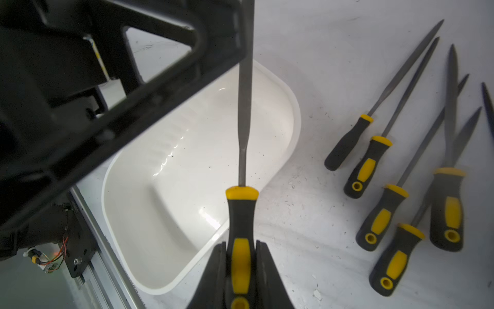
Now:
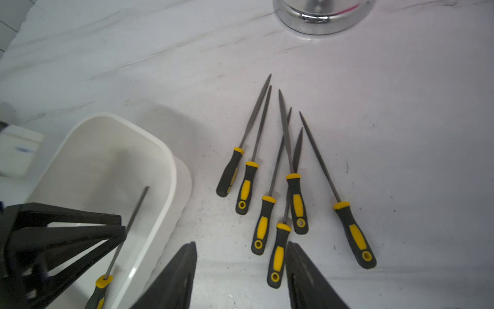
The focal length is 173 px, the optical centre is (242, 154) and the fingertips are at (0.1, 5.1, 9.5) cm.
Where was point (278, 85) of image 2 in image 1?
[451, 39]
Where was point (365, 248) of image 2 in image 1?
out of view
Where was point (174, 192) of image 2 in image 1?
[289, 147]
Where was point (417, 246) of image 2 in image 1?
out of view
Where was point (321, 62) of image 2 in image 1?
out of view
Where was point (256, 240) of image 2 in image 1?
[368, 233]
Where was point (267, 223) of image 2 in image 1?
[390, 219]
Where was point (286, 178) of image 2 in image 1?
[435, 171]
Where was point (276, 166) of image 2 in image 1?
[419, 152]
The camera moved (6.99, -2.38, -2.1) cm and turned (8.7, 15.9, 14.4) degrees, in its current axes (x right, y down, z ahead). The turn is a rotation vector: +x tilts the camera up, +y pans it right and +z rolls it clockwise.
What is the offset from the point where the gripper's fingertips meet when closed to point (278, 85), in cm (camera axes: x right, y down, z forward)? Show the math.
In image 1: (451, 39)
Lens distortion: small
Without the rotation = (451, 39) rotated by (-8.7, -15.9, -14.4) degrees = (330, 63)
Shift in x = 330 - 278 = 52 px
Pixels from centre = 330 - 242 = 88 px
Depth = (focal length * move right - pixels from centre * move ahead) / shift = (173 * 6.99 - 88 * (-2.1)) / 52 = (1209.27 - (-184.8)) / 52 = 1394.07 / 52 = 26.8 cm
Right of the camera ~ 5.7 cm
Down from the camera ~ -10.0 cm
From the fingertips = (right, down, depth) - fingertips = (5.7, -10.0, 26.8) - (0.1, 5.1, 9.5) = (5.6, -15.1, 17.3) cm
Would closing now pinch that exact spot? no
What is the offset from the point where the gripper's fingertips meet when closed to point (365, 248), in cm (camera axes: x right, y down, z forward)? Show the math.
In image 1: out of view, so can't triangulate
Depth by eye ~ 17.7 cm
Right of the camera ~ 12.6 cm
Down from the camera ~ 9.0 cm
From the fingertips = (right, down, depth) - fingertips = (12.6, 9.0, 17.7) - (0.1, 5.1, 9.5) = (12.5, 3.9, 8.2) cm
Would closing now pinch that exact spot? no
